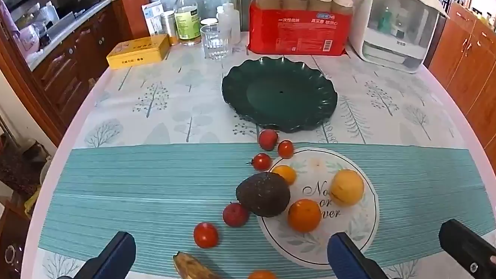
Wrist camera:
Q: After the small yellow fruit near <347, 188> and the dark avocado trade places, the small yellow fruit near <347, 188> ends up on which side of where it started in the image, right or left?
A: Left.
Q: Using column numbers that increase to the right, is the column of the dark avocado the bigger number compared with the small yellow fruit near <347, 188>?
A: No.
